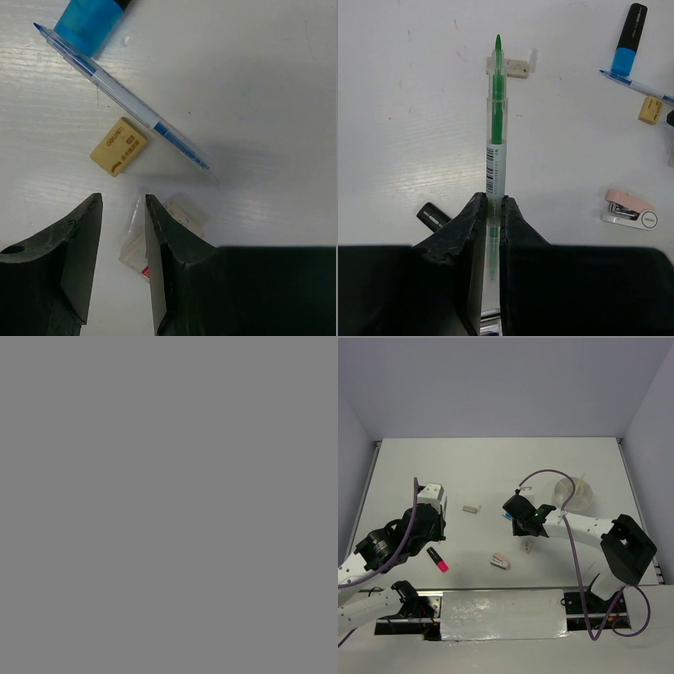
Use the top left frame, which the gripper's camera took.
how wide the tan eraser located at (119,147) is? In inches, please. About 0.9 inches across.
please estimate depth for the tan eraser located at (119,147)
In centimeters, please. Maybe 17.1 centimeters.
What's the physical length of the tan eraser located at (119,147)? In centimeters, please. 3.3 centimeters or so.
